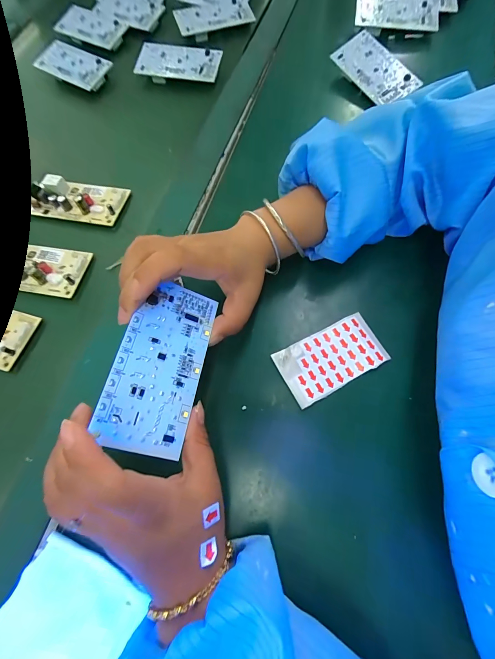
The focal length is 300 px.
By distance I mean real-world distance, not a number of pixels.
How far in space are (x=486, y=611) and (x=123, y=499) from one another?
0.18 metres

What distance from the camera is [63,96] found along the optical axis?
0.42 meters

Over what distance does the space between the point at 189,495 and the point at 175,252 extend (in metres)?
0.14

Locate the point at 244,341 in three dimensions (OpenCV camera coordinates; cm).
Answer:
(-0.3, 1.1, 28.1)

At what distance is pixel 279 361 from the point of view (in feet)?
0.89

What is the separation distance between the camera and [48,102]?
0.43 meters

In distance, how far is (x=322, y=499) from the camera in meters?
0.23

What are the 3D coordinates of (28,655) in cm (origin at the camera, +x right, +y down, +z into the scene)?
(-14.2, 21.2, 19.6)

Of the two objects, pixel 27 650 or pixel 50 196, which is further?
pixel 50 196

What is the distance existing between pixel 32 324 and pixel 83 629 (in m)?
0.24

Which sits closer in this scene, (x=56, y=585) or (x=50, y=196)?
(x=56, y=585)

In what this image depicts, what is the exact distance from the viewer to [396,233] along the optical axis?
31.3 cm

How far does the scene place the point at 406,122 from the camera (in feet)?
0.83

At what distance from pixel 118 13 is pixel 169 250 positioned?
0.53 meters

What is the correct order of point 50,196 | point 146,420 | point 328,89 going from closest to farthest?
point 146,420
point 50,196
point 328,89

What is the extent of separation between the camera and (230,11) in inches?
17.31

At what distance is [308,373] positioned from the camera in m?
0.26

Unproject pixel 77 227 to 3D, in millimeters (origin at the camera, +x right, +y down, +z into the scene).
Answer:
(-189, -114, 335)

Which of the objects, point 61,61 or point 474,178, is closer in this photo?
point 474,178

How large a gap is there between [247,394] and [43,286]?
23.1cm

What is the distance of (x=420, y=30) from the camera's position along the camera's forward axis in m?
0.42

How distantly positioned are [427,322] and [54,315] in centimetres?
36.4

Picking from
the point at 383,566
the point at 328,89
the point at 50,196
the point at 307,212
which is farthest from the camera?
the point at 328,89
